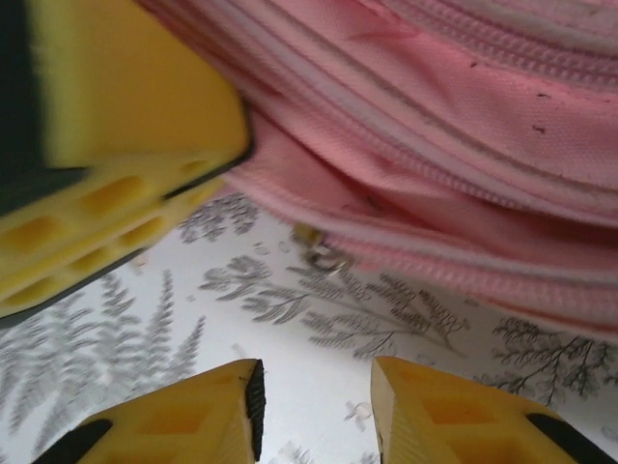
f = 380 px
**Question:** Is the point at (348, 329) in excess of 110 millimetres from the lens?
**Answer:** Yes.

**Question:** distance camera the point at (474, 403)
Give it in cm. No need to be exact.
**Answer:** Its depth is about 7 centimetres.

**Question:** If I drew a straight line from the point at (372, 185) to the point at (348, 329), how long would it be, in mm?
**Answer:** I get 78 millimetres.

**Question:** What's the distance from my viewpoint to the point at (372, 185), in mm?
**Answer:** The depth is 87 millimetres.

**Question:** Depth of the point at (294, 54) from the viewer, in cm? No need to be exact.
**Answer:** 8 centimetres.

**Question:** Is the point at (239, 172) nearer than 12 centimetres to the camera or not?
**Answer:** Yes.

